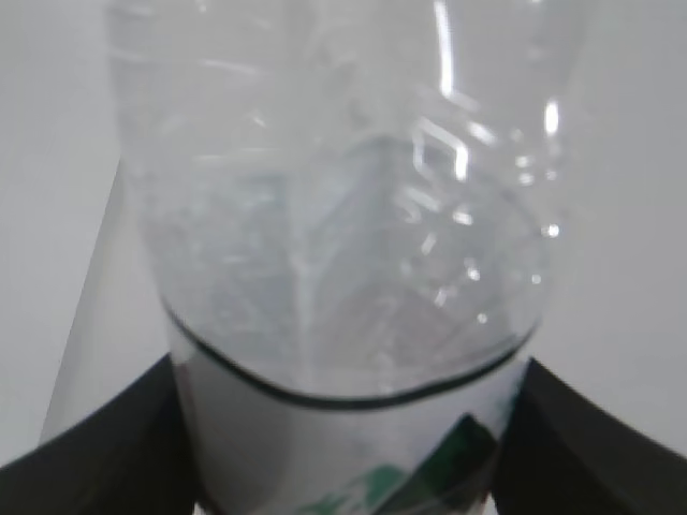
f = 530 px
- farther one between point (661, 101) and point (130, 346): Point (130, 346)
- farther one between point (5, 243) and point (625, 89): Point (5, 243)
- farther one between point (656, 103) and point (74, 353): Point (74, 353)
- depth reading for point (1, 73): 358mm
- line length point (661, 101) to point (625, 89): 20mm
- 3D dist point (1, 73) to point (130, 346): 210mm
